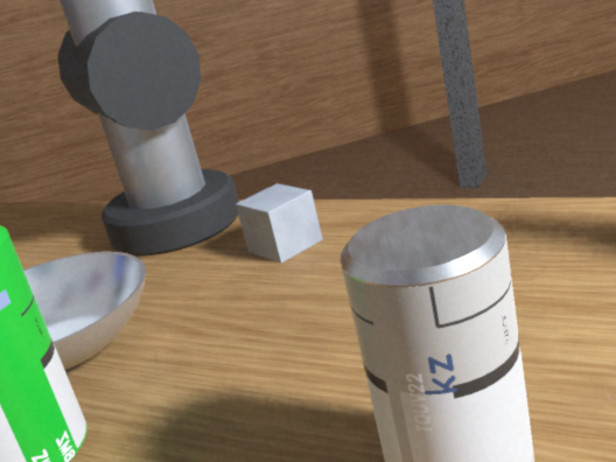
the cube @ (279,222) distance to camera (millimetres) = 593
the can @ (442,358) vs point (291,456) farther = point (291,456)
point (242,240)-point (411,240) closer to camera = point (411,240)
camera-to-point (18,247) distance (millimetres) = 768
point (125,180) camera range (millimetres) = 680
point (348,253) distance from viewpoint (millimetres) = 304
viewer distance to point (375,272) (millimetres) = 285
